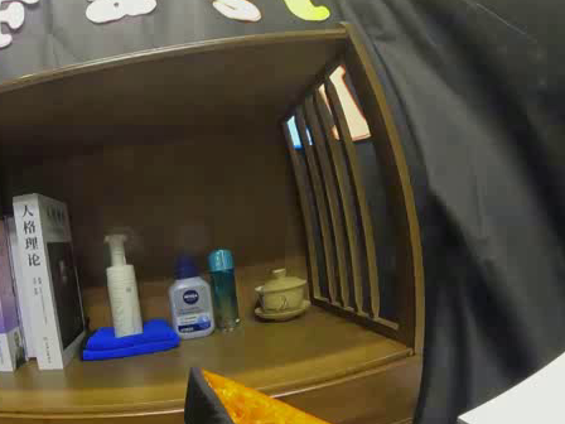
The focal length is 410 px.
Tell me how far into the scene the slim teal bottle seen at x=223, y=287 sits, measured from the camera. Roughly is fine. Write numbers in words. Sixty-six centimetres.
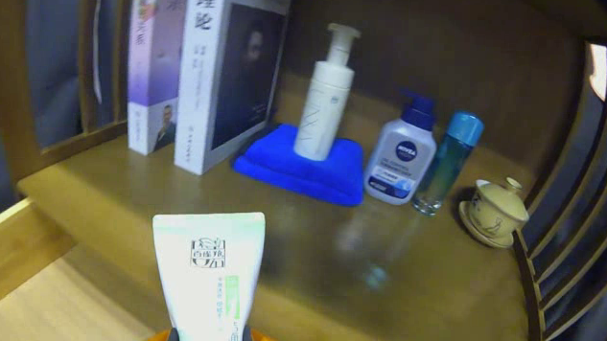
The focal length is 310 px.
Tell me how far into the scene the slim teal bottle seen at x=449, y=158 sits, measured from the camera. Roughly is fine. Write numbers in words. Thirty-one centimetres.
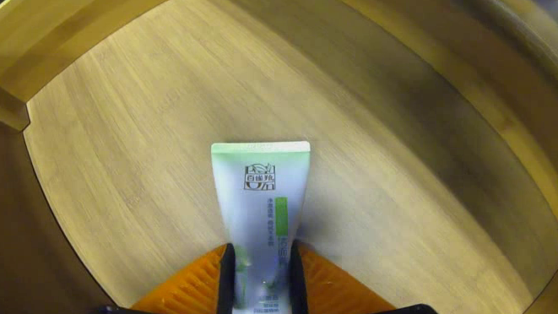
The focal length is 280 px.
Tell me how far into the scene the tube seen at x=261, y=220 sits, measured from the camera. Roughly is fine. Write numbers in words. Fourteen centimetres.
